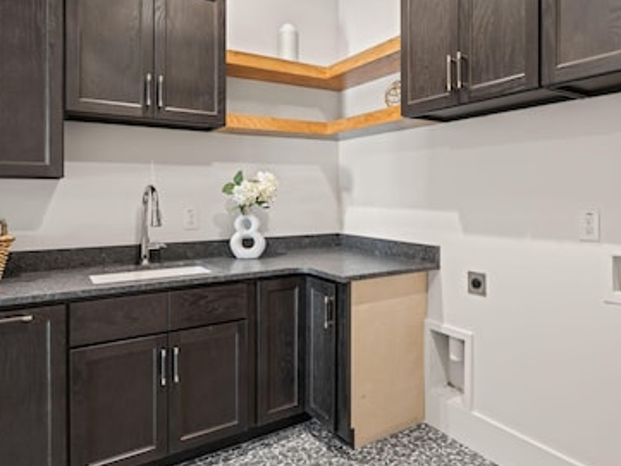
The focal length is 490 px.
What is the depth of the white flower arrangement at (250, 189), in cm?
291.4
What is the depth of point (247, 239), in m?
2.947
